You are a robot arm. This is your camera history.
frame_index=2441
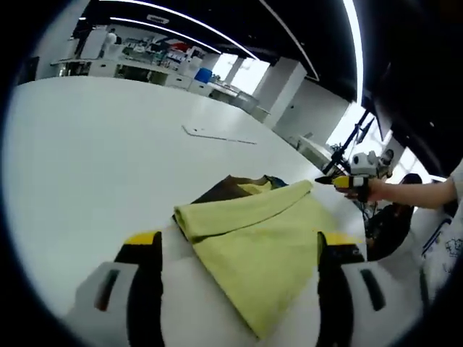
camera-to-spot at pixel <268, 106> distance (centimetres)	428
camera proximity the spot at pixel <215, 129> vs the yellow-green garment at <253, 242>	yellow-green garment at <253, 242>
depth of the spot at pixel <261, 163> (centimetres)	44
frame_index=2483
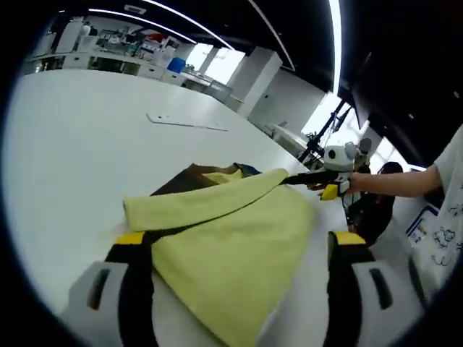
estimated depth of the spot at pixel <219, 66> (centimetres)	512
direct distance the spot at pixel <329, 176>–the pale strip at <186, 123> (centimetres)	40
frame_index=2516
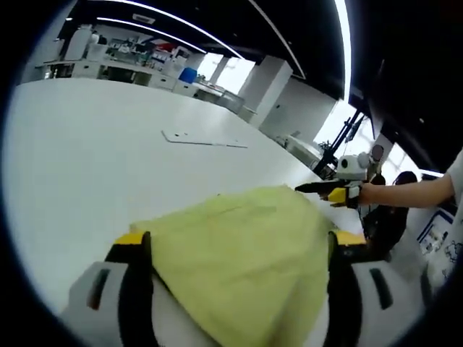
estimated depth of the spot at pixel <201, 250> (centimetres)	14
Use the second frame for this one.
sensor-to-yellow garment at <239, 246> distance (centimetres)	17
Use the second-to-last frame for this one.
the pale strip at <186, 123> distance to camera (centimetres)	39
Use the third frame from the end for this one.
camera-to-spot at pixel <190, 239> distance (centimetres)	14
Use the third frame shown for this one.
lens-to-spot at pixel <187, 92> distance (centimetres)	211
